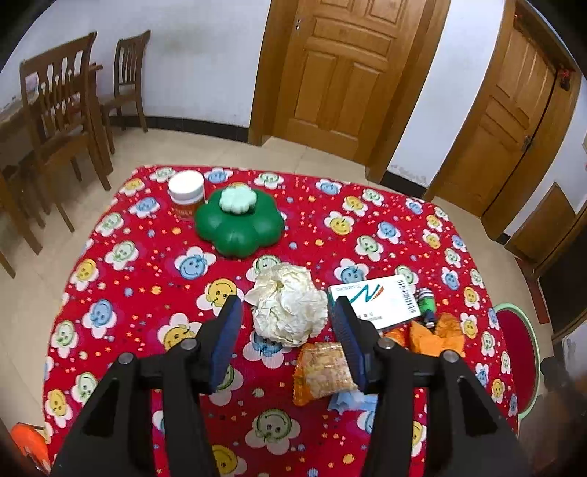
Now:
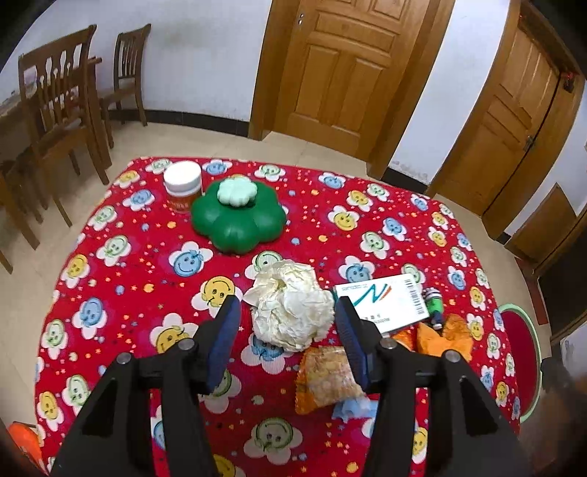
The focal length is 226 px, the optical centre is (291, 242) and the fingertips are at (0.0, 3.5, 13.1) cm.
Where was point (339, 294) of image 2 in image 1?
[334, 295]
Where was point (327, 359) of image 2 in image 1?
[322, 353]
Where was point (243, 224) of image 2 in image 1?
[244, 230]
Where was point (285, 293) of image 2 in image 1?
[282, 293]
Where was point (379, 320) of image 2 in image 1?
[372, 318]
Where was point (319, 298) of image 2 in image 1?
[314, 297]
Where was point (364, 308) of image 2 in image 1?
[357, 307]
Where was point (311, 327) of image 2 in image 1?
[306, 323]
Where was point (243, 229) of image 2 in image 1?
[243, 235]
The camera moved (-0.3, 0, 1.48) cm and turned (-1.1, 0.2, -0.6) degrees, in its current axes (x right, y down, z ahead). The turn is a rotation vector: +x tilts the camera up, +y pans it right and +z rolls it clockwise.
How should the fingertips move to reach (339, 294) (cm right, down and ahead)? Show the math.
Match in image 1: (334, 295)
Lens distortion: small
With the camera's turn undone = (334, 295) rotated by (1.1, -0.2, 0.6) degrees = (332, 291)
Disparity in x = 332 − 339 = -7 px, too small to triangulate
Estimated depth ≈ 17.3 cm
Right of the camera ≈ 3.8 cm
Down from the camera ≈ 4.1 cm
Offset = (right, down, depth) − fingertips = (3.8, 4.1, 17.3) − (0.0, 3.5, 13.1) = (3.8, 0.6, 4.2) cm
If I closed now, would that point be between the fingertips? no
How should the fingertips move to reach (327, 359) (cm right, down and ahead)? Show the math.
Match in image 1: (322, 353)
Lens distortion: too large to triangulate
Estimated depth ≈ 14.2 cm
Right of the camera ≈ 2.5 cm
Down from the camera ≈ 8.1 cm
Offset = (right, down, depth) − fingertips = (2.5, 8.1, 14.2) − (0.0, 3.5, 13.1) = (2.5, 4.6, 1.1) cm
If I closed now, would that point be between the fingertips? no
